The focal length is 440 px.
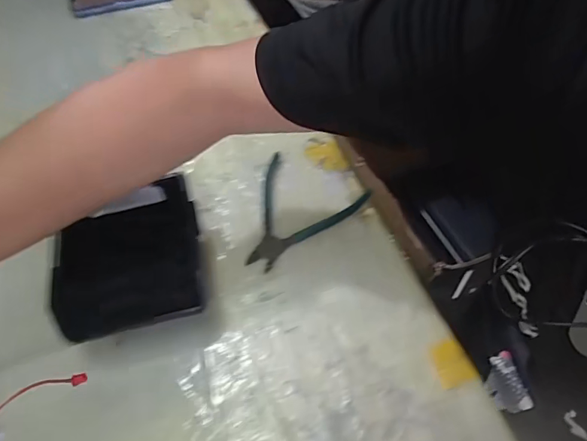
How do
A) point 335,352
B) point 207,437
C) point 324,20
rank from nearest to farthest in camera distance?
point 324,20, point 207,437, point 335,352

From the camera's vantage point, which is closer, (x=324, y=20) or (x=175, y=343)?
(x=324, y=20)

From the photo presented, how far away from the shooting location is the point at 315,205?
18.30 inches

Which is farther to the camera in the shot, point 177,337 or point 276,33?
point 177,337

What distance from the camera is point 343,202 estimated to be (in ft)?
1.54

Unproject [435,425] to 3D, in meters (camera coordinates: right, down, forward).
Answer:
(0.111, 0.160, 0.340)

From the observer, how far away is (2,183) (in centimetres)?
26.7

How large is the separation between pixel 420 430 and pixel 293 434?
9.9 centimetres

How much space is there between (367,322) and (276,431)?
0.12m

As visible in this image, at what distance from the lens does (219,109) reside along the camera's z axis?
1.016 ft

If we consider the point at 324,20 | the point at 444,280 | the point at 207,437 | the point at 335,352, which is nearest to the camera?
the point at 324,20

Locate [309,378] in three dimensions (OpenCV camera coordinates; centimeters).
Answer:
(1.3, 13.1, 36.2)

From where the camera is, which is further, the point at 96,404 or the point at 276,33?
the point at 96,404

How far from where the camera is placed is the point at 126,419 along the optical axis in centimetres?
34.8

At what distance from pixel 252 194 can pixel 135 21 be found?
0.40m

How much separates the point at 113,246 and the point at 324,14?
9.74 inches

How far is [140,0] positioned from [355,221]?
0.52 meters

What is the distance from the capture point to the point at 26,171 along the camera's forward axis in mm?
274

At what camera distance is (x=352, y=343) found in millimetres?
379

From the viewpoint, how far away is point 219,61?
12.44 inches

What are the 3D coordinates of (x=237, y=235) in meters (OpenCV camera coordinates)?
(-0.058, 0.016, 0.447)

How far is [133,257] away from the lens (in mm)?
366

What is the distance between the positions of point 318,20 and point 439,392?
299 millimetres
